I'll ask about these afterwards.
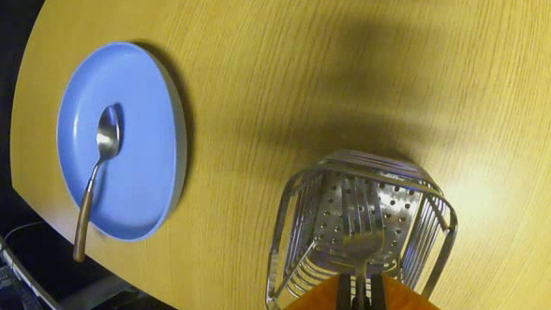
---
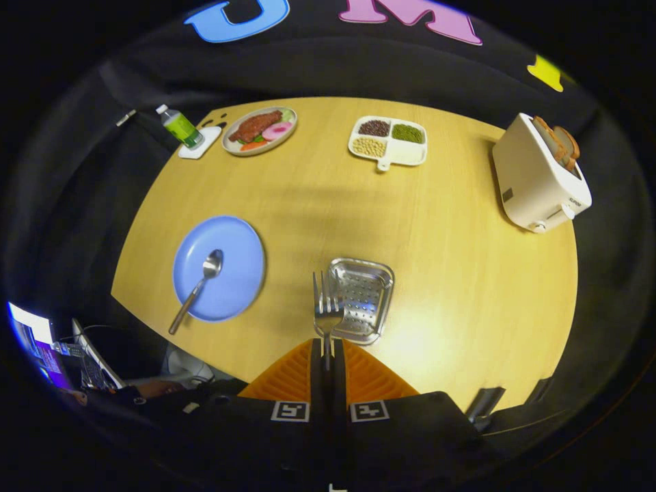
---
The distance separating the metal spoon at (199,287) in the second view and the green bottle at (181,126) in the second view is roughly 50.5 cm.
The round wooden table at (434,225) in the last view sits 33.5 cm from the camera.
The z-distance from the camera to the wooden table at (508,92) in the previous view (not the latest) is 16.6 cm.
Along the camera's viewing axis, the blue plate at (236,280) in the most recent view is 35.9 cm out.
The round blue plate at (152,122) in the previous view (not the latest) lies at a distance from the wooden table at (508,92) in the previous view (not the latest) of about 30.0 cm.
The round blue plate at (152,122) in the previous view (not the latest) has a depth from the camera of 27.6 cm.
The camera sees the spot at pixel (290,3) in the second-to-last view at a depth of 22.2 cm.
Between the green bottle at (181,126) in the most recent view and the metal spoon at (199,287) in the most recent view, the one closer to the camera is the metal spoon.
